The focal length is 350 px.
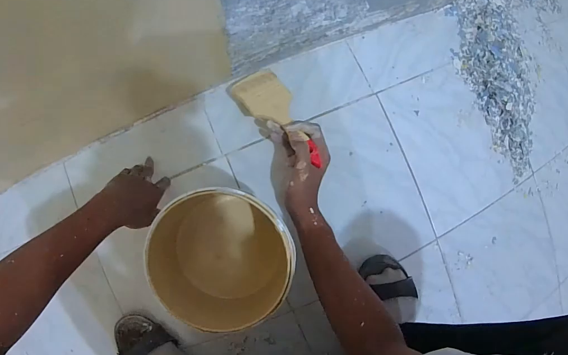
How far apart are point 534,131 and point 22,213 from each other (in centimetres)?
112.7

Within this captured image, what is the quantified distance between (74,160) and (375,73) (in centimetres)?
59.8

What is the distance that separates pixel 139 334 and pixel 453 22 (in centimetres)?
89.4

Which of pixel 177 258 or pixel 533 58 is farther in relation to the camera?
pixel 533 58

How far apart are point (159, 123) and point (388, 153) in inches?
16.61

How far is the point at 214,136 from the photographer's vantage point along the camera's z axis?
1.958ft

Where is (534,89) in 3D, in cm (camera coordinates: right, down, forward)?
(60.3, -19.8, 64.3)

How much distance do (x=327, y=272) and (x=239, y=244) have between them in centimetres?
15.1

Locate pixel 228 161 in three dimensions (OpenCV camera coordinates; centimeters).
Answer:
(-9.7, -2.9, 59.8)

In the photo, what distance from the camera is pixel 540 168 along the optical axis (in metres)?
0.63

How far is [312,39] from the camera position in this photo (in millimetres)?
571

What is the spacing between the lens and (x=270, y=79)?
556 mm

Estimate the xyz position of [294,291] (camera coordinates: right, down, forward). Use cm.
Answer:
(2.1, 20.0, 58.3)

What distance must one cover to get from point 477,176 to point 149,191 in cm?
60.6

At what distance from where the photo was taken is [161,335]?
1.797 ft

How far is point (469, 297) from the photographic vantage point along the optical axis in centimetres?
60.1

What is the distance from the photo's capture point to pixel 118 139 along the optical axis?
0.58m

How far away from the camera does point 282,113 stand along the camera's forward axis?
541 mm

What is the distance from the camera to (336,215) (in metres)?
0.60
